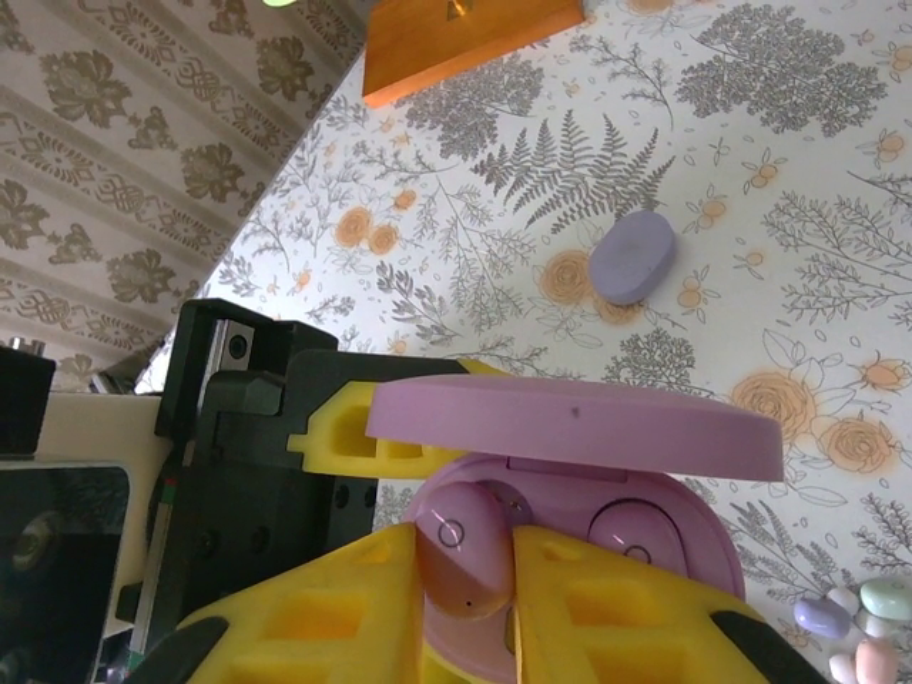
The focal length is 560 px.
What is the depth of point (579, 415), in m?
0.06
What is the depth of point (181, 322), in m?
0.13
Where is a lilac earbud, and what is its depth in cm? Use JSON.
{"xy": [466, 569], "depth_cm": 8.5}
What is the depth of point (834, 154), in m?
0.32
